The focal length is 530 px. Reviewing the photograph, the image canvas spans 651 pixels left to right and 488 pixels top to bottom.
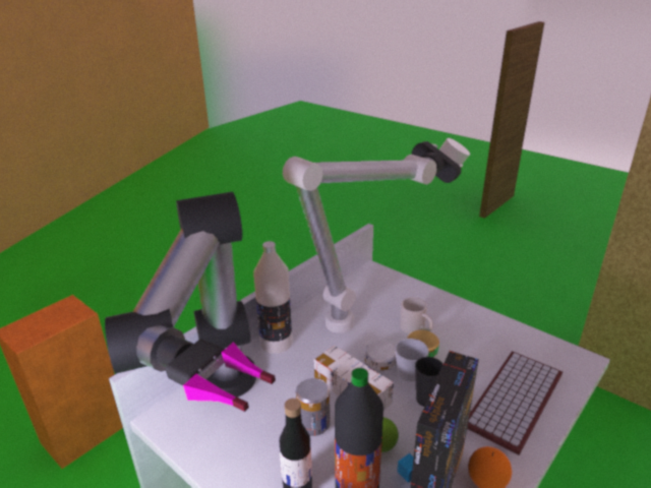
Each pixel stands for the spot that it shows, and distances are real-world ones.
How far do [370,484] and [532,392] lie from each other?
0.495 meters

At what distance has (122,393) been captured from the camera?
117.9 centimetres

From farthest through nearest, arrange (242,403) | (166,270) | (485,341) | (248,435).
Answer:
(485,341), (248,435), (166,270), (242,403)

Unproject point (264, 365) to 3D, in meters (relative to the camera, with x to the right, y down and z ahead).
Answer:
(-0.158, 0.316, 1.380)

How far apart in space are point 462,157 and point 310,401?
2.859 feet

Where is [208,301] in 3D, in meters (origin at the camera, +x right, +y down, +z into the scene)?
(-0.255, 0.125, 1.152)

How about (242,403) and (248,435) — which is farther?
(248,435)

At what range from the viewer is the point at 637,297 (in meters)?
2.221

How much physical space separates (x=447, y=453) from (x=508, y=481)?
24.2 cm

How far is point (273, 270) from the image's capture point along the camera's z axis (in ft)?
4.279

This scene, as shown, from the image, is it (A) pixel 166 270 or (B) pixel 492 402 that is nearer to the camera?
(A) pixel 166 270

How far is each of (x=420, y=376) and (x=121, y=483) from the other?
58.79 inches

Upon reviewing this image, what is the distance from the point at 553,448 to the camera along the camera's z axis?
114.6cm

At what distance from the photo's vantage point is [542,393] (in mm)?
1261

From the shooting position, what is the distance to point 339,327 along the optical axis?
4.837ft

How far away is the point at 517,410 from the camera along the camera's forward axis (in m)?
1.222

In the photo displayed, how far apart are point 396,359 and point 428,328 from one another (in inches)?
5.90

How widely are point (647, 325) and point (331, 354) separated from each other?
162.5 cm

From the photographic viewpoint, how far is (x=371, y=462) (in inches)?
38.14

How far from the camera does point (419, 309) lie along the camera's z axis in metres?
1.511

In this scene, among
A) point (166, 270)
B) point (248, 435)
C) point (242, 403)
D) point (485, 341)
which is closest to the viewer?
point (242, 403)

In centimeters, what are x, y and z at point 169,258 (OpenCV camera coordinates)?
(-29.4, 2.8, 99.9)
